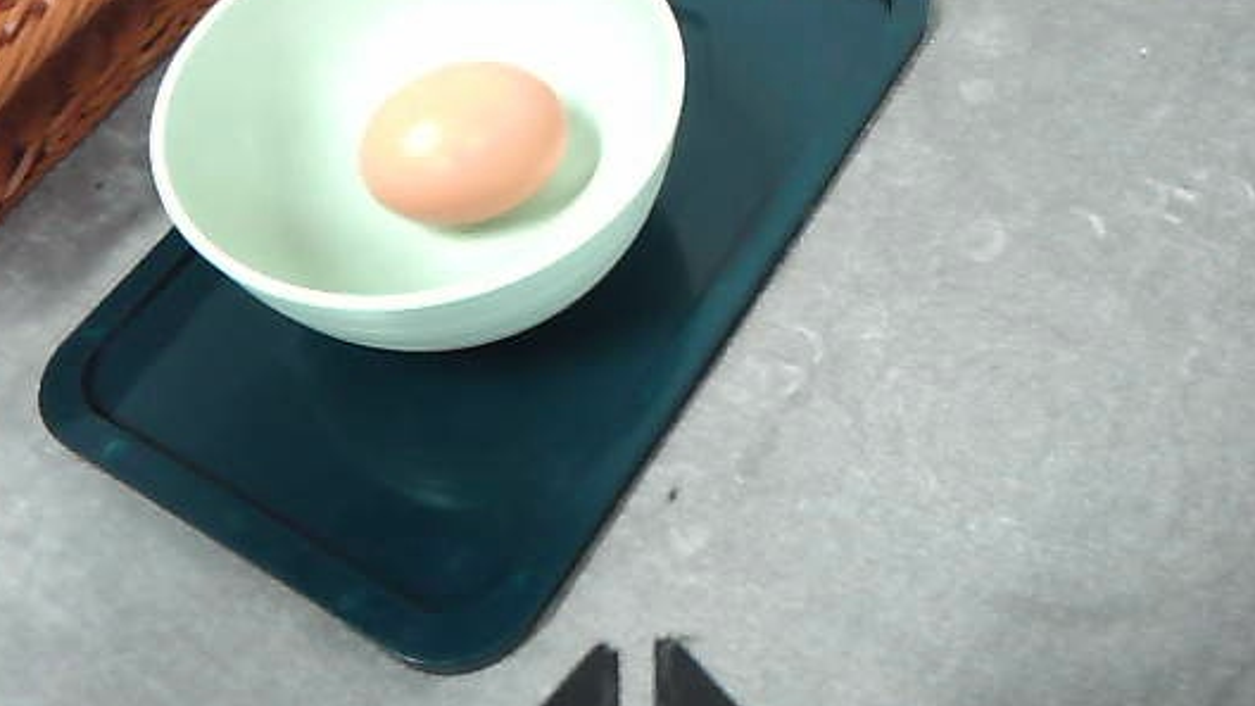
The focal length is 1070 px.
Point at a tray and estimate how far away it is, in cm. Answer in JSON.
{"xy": [450, 498], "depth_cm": 28.2}
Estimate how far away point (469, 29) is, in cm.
31.6
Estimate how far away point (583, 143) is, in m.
0.311
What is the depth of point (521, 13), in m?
0.311
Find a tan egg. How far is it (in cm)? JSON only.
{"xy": [464, 139], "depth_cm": 28.7}
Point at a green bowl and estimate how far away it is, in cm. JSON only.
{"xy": [269, 127], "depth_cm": 29.9}
